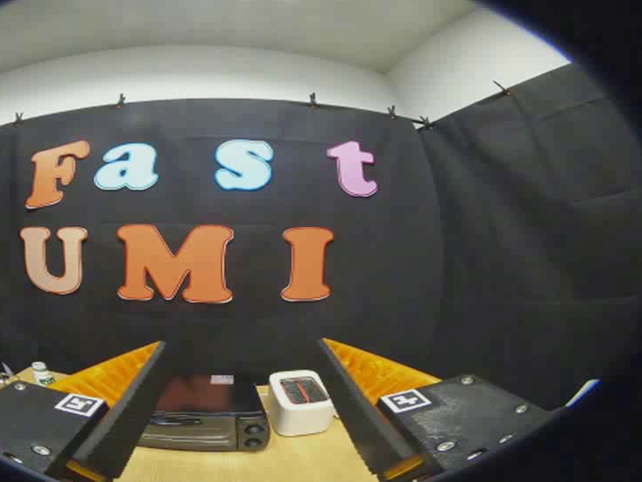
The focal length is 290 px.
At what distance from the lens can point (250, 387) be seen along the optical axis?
0.59 meters

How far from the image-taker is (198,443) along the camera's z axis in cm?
39.0

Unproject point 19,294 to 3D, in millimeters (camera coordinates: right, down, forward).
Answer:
(-1091, 236, 607)

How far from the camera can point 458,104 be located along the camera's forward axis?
1383mm

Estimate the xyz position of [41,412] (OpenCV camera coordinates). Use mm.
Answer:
(-81, 65, 40)

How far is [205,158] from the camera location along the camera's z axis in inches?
34.88

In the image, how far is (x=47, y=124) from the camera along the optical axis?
26.53 inches

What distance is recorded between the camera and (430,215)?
1141 mm

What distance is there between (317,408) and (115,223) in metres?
0.86

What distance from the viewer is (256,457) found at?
0.42 m

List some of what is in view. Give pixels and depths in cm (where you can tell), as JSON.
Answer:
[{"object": "wooden table", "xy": [235, 472]}, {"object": "toaster oven", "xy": [204, 421], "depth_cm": 40.9}, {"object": "small white toaster", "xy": [302, 402], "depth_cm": 53.7}, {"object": "small bottle", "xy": [42, 372]}]

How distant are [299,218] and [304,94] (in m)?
1.11

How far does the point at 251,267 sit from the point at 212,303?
7.36 inches

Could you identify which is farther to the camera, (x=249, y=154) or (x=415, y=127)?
(x=415, y=127)

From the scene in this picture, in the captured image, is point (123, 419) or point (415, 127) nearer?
point (123, 419)

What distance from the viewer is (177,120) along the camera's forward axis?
2.823ft

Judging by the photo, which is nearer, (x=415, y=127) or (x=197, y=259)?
(x=197, y=259)

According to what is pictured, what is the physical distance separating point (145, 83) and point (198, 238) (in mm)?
1232
